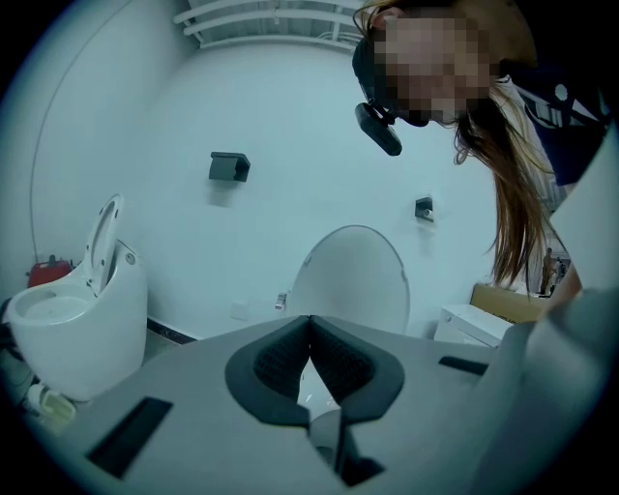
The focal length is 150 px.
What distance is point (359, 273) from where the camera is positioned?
0.42m

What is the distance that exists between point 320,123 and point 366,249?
2.695ft

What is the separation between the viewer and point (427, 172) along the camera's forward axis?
805 mm

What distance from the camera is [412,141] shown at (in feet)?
2.60

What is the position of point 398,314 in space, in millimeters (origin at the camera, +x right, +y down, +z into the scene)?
(282, 218, 392)

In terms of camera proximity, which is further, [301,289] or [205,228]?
[205,228]

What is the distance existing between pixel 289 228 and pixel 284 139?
0.52 meters

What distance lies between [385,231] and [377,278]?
46.0 centimetres

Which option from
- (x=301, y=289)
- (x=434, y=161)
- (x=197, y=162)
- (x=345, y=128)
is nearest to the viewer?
(x=301, y=289)

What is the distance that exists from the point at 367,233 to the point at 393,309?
25.7 cm

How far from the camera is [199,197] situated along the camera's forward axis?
678mm

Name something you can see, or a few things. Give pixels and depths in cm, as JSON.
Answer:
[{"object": "lid", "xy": [353, 275], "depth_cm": 41.8}]

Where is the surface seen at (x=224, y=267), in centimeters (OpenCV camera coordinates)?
(-44.2, 11.3, 69.5)

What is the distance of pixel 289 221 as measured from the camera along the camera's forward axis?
72.4 centimetres

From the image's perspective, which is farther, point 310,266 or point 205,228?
point 205,228

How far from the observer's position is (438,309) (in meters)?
0.84

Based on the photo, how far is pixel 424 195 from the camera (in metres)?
0.80

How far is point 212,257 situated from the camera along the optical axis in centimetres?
68.9
